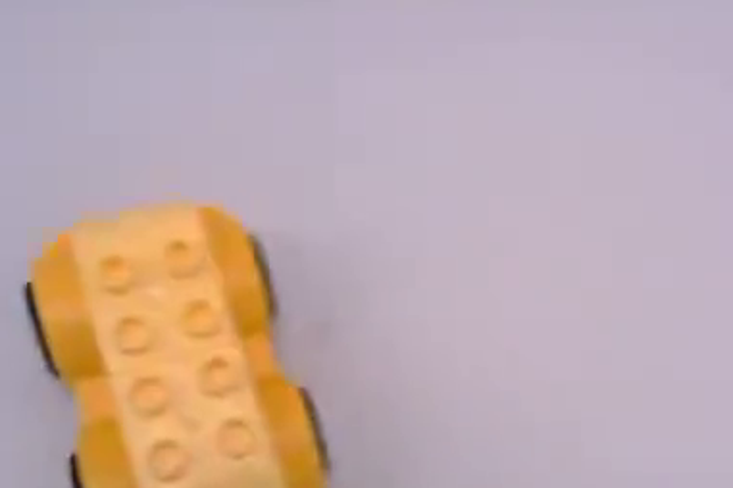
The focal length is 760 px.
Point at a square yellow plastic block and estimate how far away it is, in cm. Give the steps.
Position in the image: (199, 462)
Edges: (79, 411), (275, 360)
Size in pixels = sqrt((275 - 79)^2 + (411 - 360)^2) = 203 px
Real size ≈ 5.0 cm
Depth = focal length * real size / size in pixels = 760 * 5.0 / 203 = 18.7 cm
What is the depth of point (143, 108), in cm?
24.4
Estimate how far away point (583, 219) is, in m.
0.280
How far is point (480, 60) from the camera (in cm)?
29.0
